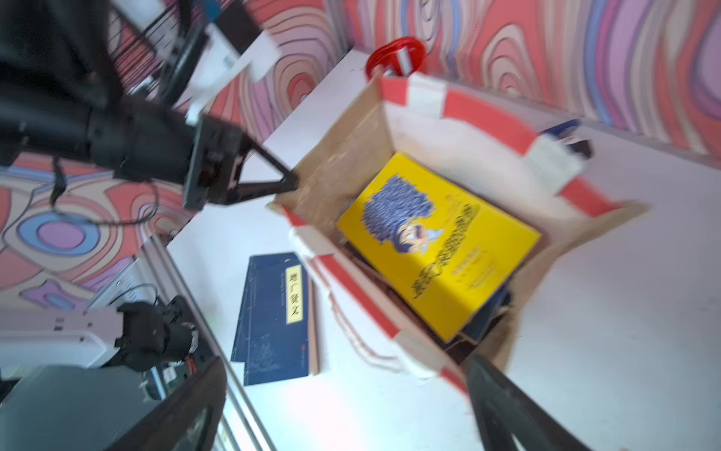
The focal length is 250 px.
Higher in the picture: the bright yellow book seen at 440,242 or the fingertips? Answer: the bright yellow book seen at 440,242
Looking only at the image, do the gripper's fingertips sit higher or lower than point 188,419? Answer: higher
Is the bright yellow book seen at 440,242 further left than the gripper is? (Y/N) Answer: N
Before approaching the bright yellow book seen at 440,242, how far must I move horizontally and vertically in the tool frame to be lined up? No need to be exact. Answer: right 11 centimetres, down 7 centimetres
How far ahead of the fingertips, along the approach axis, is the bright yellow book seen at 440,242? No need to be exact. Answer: 21 centimetres
